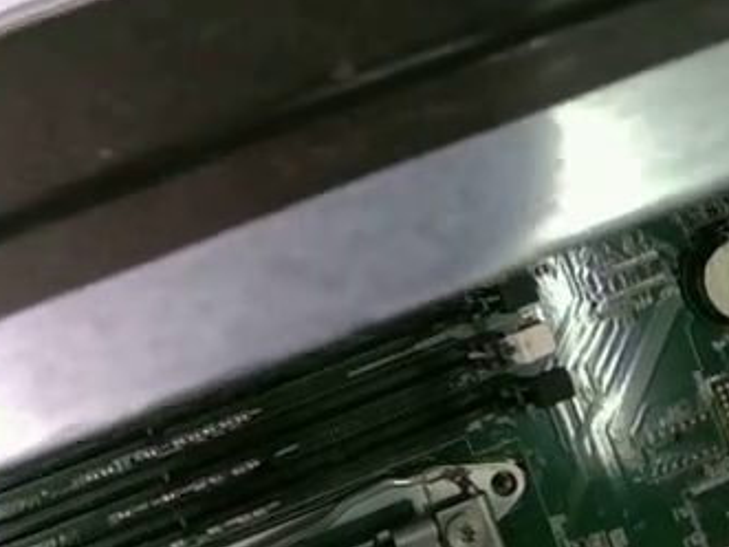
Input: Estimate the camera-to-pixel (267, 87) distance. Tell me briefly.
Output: The depth is 1.6 inches.
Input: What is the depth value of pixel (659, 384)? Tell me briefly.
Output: Somewhere near 8.0 inches.
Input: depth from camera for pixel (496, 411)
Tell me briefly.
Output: 7.6 inches or so.
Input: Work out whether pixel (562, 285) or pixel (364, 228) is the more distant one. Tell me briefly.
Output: Pixel (562, 285) is further.
